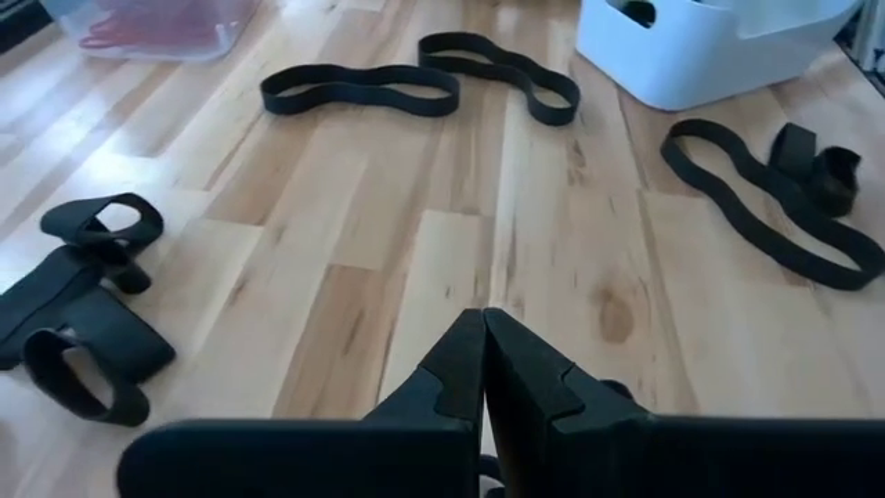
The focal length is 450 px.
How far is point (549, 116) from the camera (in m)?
0.33
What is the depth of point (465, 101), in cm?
34.3
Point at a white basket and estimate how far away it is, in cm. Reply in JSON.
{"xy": [721, 47], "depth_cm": 30.4}
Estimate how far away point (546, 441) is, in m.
0.06
